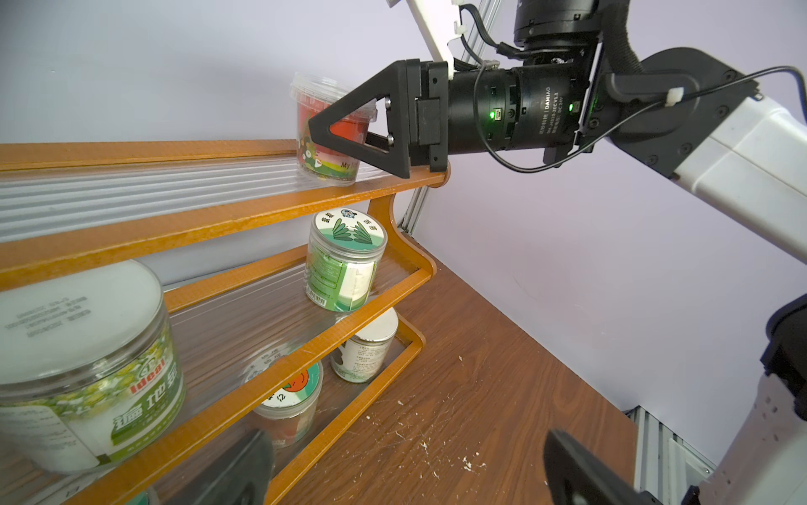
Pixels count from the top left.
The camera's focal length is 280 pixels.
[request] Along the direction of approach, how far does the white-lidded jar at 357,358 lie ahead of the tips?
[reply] about 239 millimeters
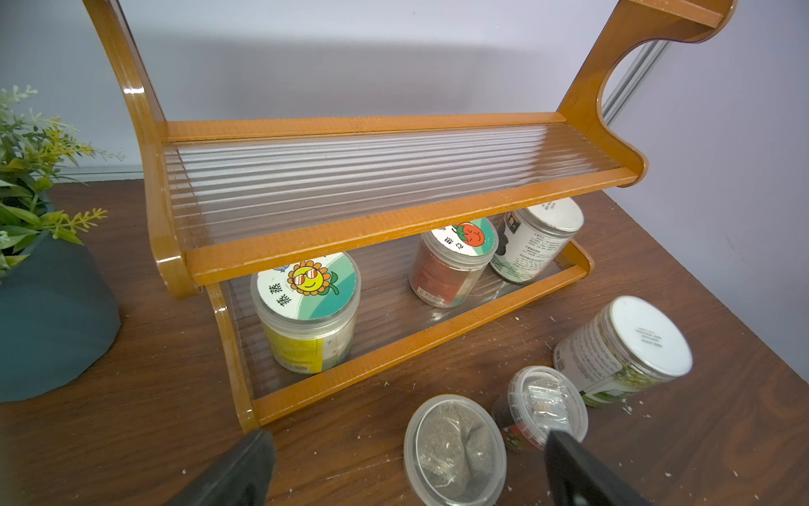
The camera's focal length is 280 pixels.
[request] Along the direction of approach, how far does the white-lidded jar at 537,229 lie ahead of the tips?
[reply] about 261 millimeters
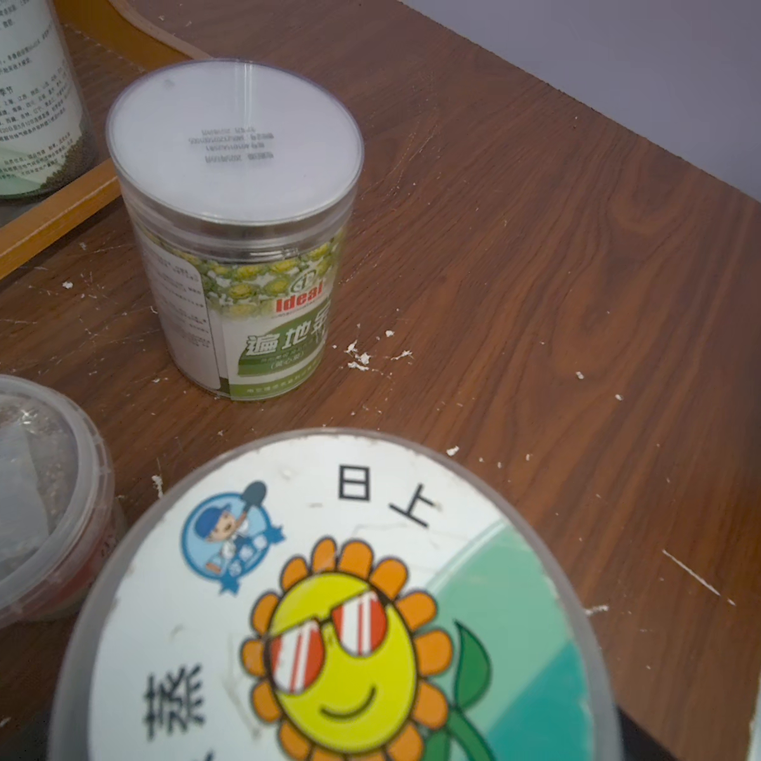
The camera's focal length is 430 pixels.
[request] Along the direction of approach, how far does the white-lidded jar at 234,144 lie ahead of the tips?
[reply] about 103 millimeters
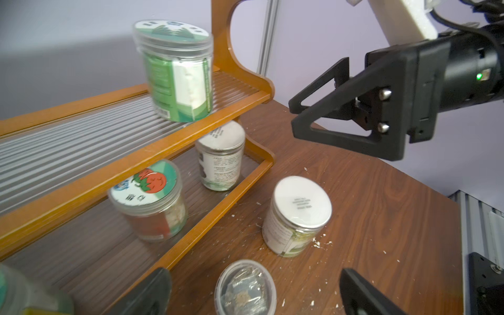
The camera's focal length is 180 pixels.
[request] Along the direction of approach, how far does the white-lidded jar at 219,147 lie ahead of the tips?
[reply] about 194 millimeters
